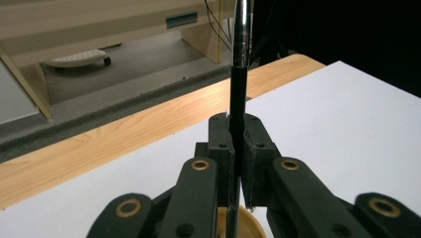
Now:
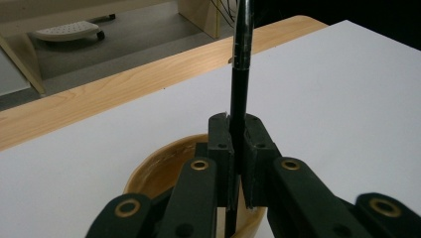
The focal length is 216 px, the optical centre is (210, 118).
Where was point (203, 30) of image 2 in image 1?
[205, 55]
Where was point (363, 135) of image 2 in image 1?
[358, 180]
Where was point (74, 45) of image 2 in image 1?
[82, 70]
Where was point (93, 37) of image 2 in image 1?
[100, 62]
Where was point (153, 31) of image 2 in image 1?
[157, 56]
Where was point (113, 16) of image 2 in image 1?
[120, 44]
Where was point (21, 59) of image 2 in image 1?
[32, 86]
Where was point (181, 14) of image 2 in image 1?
[184, 40]
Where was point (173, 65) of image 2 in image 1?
[180, 107]
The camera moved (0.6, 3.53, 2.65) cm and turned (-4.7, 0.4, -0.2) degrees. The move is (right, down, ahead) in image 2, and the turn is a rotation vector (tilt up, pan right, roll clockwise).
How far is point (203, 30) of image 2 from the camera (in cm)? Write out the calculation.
In image 1: (205, 55)
Lens distortion: small
Without the rotation = (205, 55) rotated by (4.7, -0.4, 0.2) degrees = (204, 35)
Parallax in y = 35 - 30 = 5 px, too small to triangulate
Depth: about 171.9 cm
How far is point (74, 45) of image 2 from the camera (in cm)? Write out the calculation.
In image 1: (82, 70)
Lens distortion: small
Without the rotation = (82, 70) rotated by (4.7, -0.4, 0.2) degrees = (77, 50)
Parallax in y = 50 - 45 = 5 px, too small to triangulate
Depth: about 155.5 cm
